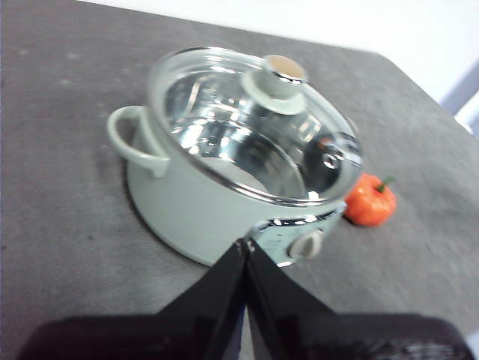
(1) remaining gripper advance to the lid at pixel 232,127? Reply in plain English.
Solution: Along where the gripper points, the separation between its tips and the lid at pixel 232,127 is 34.7 cm.
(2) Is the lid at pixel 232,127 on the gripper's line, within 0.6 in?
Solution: no
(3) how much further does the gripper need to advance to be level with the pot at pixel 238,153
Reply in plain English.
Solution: Only counting the approach direction, the pot at pixel 238,153 is forward of the fingertip plane by 35.5 cm.
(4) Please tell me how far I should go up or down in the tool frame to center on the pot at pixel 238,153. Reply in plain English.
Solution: For the arm to point straight at the pot at pixel 238,153, its up/down shift in the tool frame is 6.2 cm down.
